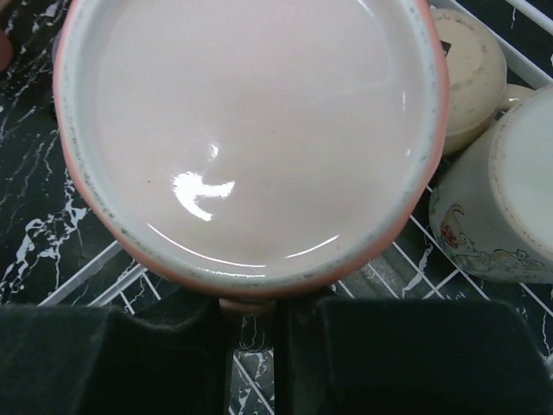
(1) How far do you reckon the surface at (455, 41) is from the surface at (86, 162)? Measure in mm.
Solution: 220
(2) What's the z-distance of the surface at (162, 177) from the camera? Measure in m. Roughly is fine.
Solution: 0.07
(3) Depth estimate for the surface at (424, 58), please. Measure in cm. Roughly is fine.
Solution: 7
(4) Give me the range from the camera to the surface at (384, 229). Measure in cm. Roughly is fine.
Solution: 7
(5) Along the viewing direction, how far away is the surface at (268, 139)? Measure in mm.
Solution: 65
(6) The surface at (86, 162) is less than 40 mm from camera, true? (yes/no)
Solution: no
